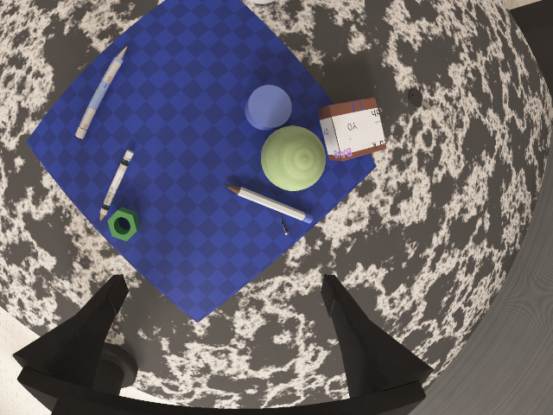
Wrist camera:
<question>Do we move right or left to line up with the pen @ (116, 183)?
1: right 2: left</question>
<answer>2: left</answer>
<question>Can you confirm the key @ (416, 98) lies to the right of the end effector?
1: Yes 2: No</question>
<answer>1: Yes</answer>
<question>does the gripper need to shift left to line up with the nut @ (118, 229)
1: Yes 2: No</question>
<answer>1: Yes</answer>
<question>Find which of the pencil @ (271, 203) and the ball @ (293, 158) is closer to the robot's fingertips.
1: the pencil 2: the ball</question>
<answer>2: the ball</answer>
<question>Robot, is the box @ (352, 129) under 0.15 metres from your finger tips?
1: Yes 2: No</question>
<answer>2: No</answer>
<question>Ignoring left-right and up-down, how far ahead of the fingers along the gripper's pointing direction is the cylinder @ (268, 107)?
1: 0.192 metres 2: 0.123 metres</question>
<answer>1: 0.192 metres</answer>
<question>Left or right: which way must the jaws travel to line up with the cylinder @ (268, 107)?
1: right 2: left</question>
<answer>1: right</answer>
